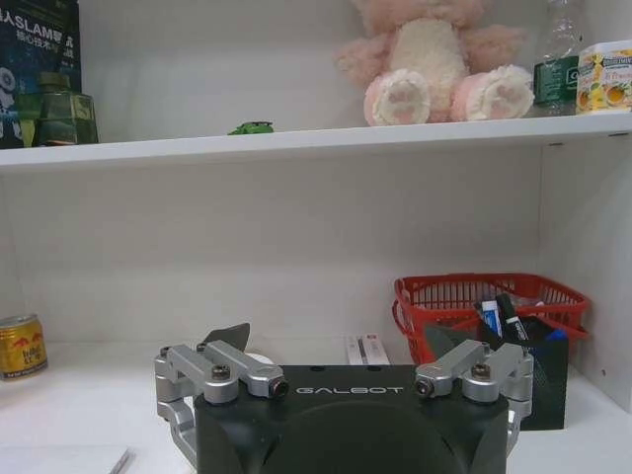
Taking depth into account, pixel <373, 147> and pixel <210, 157> are 210 mm apart.
The camera sees pixel <578, 188> at a depth of 539 mm.
Looking through the camera, pixel <408, 196> is about 661 mm away.
A string stretched from pixel <242, 162> to pixel <290, 61> would measure 184 mm.
For pixel <312, 49> versus pixel <373, 147>, closer to the camera is pixel <373, 147>.
